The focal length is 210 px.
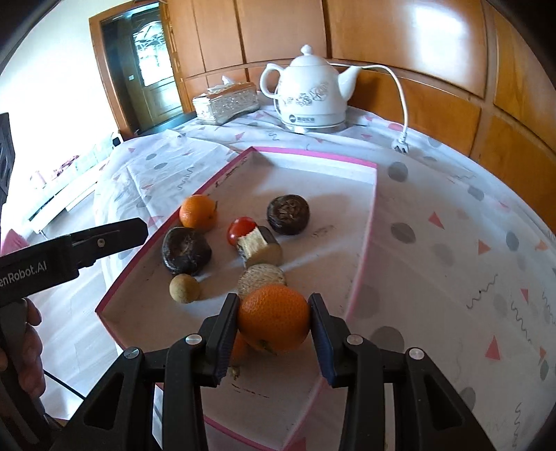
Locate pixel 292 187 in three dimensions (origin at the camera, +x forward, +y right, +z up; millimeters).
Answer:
(255, 24, 66)

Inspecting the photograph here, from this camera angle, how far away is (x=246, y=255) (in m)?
0.16

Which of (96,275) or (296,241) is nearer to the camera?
(296,241)

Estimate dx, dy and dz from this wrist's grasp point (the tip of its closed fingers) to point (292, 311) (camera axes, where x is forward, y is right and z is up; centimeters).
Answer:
(-3.2, 0.8, 0.4)

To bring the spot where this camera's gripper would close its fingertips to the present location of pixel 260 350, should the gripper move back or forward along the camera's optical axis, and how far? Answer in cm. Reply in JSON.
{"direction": "back", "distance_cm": 2.7}

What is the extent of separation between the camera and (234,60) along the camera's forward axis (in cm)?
59.4

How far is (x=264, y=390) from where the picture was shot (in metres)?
0.12

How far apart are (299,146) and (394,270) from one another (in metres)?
0.24

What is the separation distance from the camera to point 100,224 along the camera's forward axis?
0.30 meters

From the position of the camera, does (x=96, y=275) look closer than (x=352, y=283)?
No

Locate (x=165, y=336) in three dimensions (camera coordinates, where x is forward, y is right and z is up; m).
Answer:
(0.147, -0.088, -0.077)

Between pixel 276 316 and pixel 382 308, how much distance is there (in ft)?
0.33

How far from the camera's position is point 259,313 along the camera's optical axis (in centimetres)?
9.7

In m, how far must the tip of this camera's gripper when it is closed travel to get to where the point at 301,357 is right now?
0.05

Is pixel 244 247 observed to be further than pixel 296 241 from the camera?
No

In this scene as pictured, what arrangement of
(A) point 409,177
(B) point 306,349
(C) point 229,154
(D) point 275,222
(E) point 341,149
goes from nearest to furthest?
1. (B) point 306,349
2. (D) point 275,222
3. (A) point 409,177
4. (E) point 341,149
5. (C) point 229,154

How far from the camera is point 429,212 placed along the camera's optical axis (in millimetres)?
210

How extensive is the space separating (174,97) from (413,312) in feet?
14.09

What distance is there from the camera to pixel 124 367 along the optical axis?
0.176ft

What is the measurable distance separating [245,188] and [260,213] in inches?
2.21

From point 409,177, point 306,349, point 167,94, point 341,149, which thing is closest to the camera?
point 306,349

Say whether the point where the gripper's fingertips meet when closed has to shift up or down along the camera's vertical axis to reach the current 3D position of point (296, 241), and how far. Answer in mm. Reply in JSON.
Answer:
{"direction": "up", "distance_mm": 36}

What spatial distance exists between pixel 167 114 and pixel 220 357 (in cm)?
428.2

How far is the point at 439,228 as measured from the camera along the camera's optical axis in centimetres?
19.3

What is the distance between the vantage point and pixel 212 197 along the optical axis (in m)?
0.25

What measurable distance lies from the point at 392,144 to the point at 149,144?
63.2cm

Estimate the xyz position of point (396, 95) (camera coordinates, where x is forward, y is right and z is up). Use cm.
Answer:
(31.1, 25.7, 30.4)
